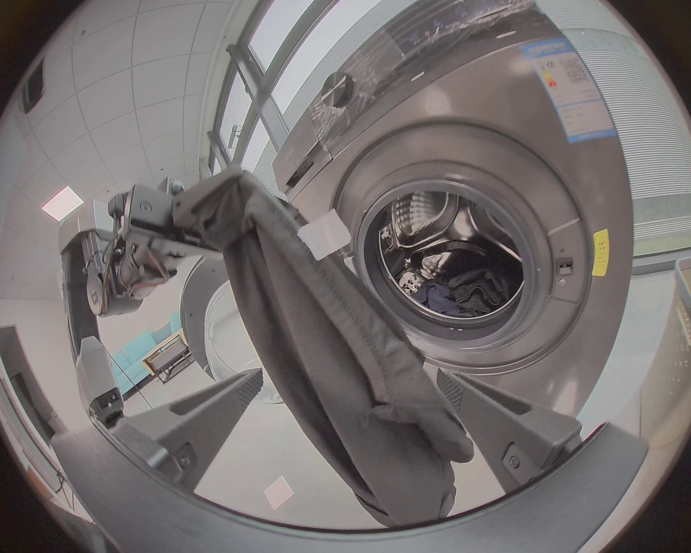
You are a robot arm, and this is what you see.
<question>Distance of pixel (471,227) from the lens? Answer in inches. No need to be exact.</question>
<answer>17 in</answer>
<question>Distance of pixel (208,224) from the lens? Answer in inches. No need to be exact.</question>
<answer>5 in</answer>
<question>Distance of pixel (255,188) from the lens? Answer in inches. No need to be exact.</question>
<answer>5 in</answer>
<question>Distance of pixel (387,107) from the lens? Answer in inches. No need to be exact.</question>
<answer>7 in</answer>
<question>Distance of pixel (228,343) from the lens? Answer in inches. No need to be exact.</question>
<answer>15 in</answer>
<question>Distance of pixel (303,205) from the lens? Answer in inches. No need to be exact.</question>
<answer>16 in</answer>
